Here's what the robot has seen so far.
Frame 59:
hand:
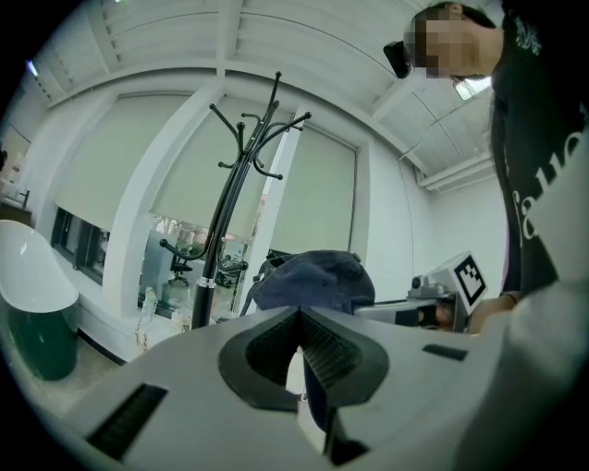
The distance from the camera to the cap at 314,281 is 0.152 m.
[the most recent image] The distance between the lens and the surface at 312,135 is 1.331 m.
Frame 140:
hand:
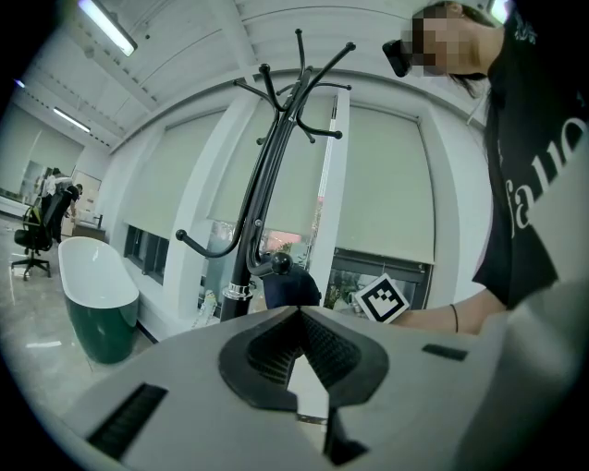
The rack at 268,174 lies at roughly 0.250 m from the camera.
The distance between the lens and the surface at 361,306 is 0.177 m.
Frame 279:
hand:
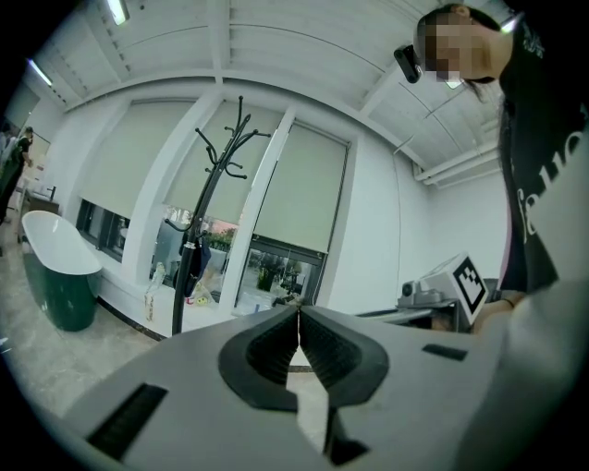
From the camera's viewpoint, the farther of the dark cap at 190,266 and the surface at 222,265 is the surface at 222,265.
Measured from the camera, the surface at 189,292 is 0.535 m away.
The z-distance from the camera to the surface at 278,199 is 1.291 m.
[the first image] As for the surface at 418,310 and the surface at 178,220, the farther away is the surface at 178,220.
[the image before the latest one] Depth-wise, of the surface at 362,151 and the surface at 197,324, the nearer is the surface at 197,324.
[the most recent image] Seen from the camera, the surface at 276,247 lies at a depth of 1.351 m.
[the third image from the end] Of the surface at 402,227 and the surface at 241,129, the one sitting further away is the surface at 402,227.
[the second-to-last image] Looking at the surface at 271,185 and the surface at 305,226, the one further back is the surface at 305,226.
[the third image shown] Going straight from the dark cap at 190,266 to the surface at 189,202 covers 0.804 m.
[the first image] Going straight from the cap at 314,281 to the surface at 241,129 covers 0.389 m.
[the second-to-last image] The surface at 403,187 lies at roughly 0.814 m from the camera.
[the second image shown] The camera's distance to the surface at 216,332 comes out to 0.064 m.
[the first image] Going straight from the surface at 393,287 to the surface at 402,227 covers 0.654 m.
